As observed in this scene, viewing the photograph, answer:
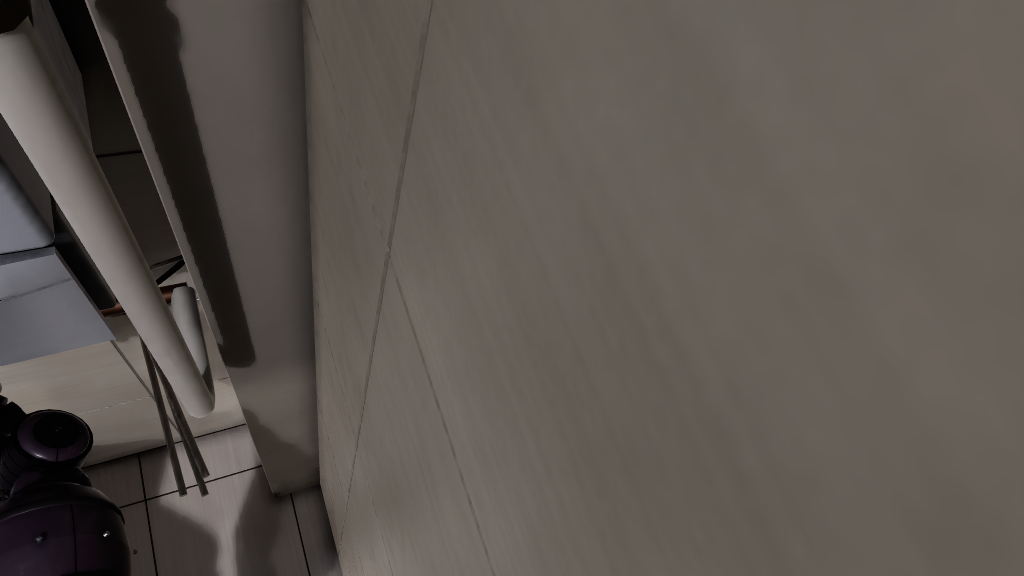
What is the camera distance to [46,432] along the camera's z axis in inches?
25.55

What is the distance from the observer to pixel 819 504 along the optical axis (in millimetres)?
100

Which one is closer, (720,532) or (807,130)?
(807,130)

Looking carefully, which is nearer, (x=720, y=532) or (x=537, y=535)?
(x=720, y=532)

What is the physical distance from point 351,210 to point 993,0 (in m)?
0.388

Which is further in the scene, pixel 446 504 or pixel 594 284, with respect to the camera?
pixel 446 504

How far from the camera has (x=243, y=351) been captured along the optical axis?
868mm

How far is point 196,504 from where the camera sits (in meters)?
1.711

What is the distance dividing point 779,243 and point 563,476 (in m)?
0.115

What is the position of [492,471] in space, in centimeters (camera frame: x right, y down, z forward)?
(-0.8, 7.1, 25.7)

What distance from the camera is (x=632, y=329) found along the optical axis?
5.47 inches

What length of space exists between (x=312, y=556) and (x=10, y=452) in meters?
1.216

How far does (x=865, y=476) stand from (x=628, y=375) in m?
0.059

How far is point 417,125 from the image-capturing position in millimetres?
250

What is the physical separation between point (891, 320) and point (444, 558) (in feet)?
1.152

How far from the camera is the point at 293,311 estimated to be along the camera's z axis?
816mm

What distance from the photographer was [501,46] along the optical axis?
0.168 meters

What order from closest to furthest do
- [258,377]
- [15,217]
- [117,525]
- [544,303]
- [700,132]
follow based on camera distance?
1. [700,132]
2. [544,303]
3. [15,217]
4. [117,525]
5. [258,377]

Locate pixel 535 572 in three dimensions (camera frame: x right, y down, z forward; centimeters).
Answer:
(0.8, 10.1, 23.5)

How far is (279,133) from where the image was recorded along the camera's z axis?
526mm

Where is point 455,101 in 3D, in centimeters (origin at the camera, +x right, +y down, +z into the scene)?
(-1.8, -5.8, 20.7)

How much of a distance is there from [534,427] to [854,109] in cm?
14.4

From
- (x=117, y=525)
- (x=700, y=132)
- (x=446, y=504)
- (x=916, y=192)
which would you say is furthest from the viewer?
(x=117, y=525)
